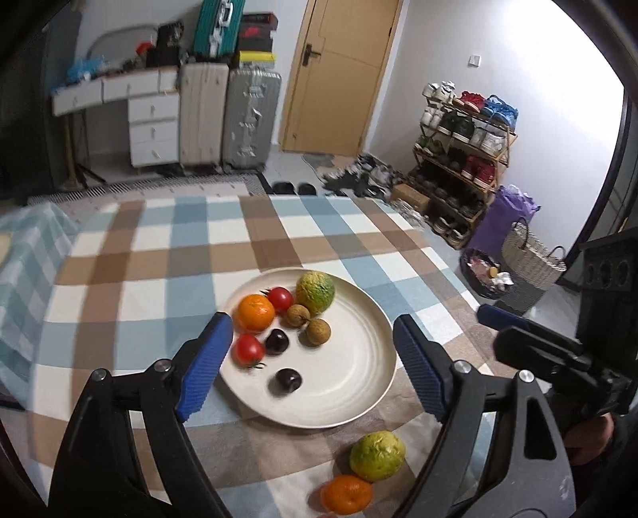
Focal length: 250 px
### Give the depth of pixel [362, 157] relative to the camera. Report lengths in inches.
Roughly 87.7 inches from the viewpoint.

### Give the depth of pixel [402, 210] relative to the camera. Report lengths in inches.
Roughly 56.1 inches from the viewpoint.

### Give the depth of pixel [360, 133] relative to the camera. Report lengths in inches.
Roughly 91.4 inches from the viewpoint.

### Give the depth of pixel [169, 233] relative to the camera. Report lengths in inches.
Roughly 13.8 inches from the viewpoint.

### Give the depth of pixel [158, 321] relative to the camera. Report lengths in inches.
Roughly 9.2 inches from the viewpoint.

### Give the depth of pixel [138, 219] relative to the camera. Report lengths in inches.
Roughly 14.1 inches from the viewpoint.

